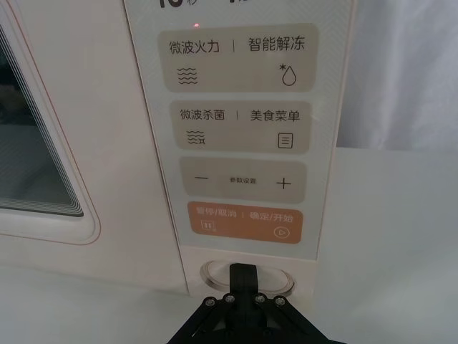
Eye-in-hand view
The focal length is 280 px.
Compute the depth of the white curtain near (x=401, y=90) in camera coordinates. 40.2 cm
